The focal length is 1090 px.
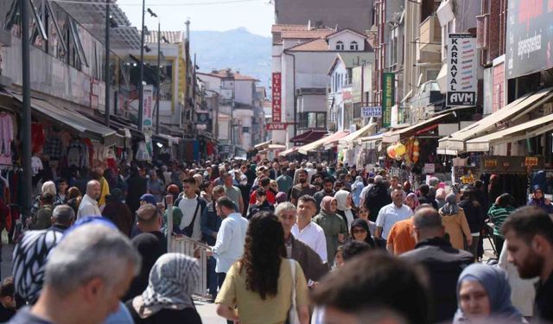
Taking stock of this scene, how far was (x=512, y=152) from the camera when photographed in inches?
1072

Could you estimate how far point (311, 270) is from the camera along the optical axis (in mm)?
9367

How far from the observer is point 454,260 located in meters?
7.09

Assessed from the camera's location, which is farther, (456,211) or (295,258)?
(456,211)

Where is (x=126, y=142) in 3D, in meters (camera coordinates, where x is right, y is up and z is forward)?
(-4.02, 0.51, 29.22)

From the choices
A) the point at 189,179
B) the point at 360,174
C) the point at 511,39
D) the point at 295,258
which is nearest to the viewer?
the point at 295,258

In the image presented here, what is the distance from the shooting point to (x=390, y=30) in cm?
5628

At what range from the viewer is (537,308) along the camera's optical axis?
5445mm

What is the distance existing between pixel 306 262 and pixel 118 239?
5330mm

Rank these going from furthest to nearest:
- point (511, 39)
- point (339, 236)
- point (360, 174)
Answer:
point (360, 174) → point (511, 39) → point (339, 236)

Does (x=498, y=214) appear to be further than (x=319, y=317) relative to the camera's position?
Yes

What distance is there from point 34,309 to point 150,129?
44.3 m

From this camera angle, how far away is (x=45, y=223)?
1224 centimetres

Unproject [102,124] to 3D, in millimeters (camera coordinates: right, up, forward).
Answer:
(-5273, 1125, 32969)

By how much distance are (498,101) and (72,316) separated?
25.5 meters

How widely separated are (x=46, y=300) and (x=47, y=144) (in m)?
24.0

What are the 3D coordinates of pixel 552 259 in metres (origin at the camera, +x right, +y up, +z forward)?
(1.39, -0.49, 5.46)

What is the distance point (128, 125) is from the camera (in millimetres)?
43188

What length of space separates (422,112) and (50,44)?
13740 millimetres

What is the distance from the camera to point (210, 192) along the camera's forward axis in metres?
17.6

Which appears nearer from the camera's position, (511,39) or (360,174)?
(511,39)

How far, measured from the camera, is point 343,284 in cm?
275

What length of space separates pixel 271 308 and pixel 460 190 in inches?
509
